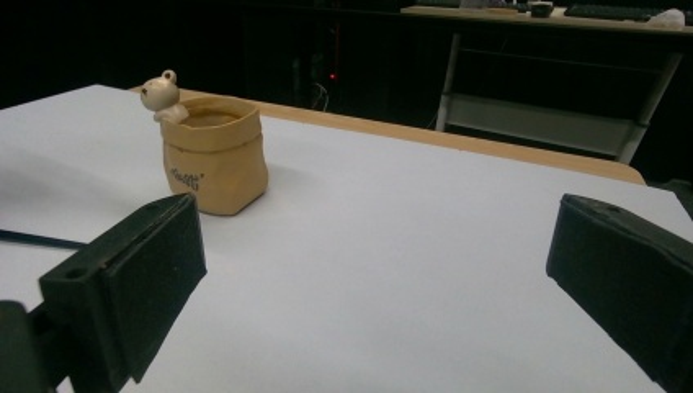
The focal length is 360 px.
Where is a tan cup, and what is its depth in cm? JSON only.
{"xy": [214, 167], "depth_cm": 26.2}
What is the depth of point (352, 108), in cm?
189.4
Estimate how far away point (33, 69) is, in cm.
109.3
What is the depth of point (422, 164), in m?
0.366
